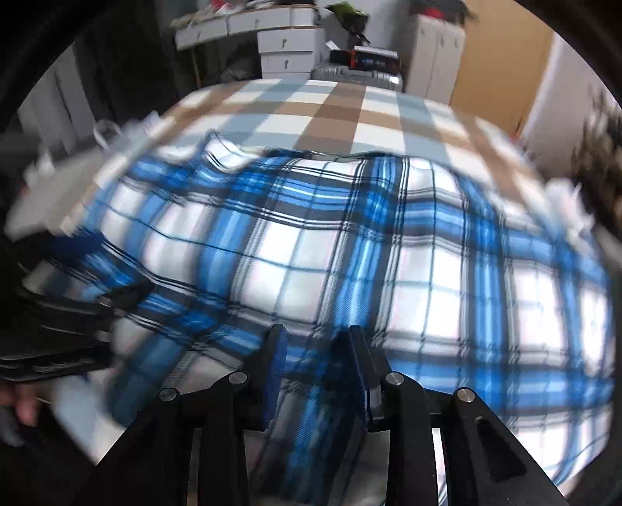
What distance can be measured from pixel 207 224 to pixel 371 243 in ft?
0.314

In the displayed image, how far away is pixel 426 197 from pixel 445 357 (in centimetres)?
9.8

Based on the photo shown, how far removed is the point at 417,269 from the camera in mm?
119

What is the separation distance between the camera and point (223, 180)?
15.0 centimetres

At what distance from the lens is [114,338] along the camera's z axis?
0.103 m

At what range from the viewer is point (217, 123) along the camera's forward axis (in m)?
0.280

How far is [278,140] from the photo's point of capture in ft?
0.805

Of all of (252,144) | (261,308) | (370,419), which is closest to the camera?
(370,419)

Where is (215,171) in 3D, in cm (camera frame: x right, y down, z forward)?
(-7.4, -7.0, 15.5)

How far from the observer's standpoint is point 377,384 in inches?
2.88

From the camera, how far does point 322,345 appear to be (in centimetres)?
11.1

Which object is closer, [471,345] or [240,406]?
[240,406]

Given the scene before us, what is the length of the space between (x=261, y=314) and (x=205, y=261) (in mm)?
45

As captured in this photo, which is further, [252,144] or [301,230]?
[252,144]

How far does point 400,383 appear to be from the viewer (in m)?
0.070

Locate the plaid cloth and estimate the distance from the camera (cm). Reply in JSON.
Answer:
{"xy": [349, 250], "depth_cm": 12.6}

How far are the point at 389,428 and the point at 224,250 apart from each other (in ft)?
0.378

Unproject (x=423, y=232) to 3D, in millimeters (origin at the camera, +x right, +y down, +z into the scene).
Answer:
(61, -20, 129)
